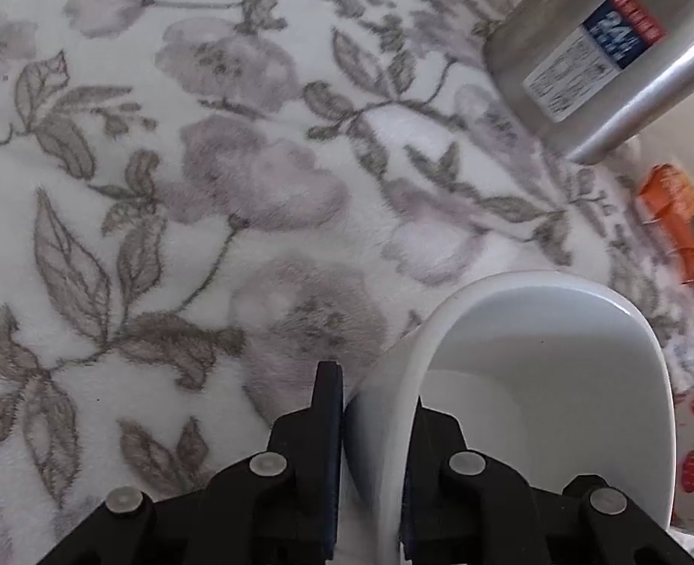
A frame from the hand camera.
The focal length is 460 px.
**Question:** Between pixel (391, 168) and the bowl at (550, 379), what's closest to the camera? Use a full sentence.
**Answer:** Comparing how far pixel (391, 168) and the bowl at (550, 379) are from the camera, the nearer is the bowl at (550, 379).

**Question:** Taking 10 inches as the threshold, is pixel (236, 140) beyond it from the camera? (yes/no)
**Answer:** no

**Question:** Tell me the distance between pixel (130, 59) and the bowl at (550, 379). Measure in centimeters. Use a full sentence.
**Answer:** The 3D distance between pixel (130, 59) and the bowl at (550, 379) comes to 22.8 centimeters.

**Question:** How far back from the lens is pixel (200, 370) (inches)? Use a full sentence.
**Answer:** Pixel (200, 370) is at a depth of 6.2 inches.

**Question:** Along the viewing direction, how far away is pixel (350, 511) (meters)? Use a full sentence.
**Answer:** From the viewpoint of this photo, pixel (350, 511) is 0.100 meters away.

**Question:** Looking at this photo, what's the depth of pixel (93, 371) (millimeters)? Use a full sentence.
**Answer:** Pixel (93, 371) sits 143 millimeters from the camera.

